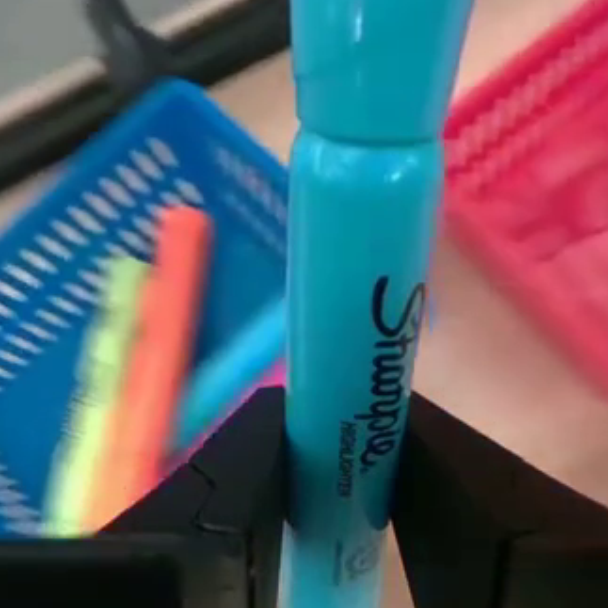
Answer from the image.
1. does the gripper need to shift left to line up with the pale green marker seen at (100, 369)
yes
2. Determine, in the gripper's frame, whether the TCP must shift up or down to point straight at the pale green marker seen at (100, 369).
Move down.
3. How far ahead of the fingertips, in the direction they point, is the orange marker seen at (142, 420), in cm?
Roughly 7.0 cm.
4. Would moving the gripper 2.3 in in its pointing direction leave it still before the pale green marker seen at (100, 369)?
yes
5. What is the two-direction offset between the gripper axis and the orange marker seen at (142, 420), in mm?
Move 54 mm left and 41 mm down.
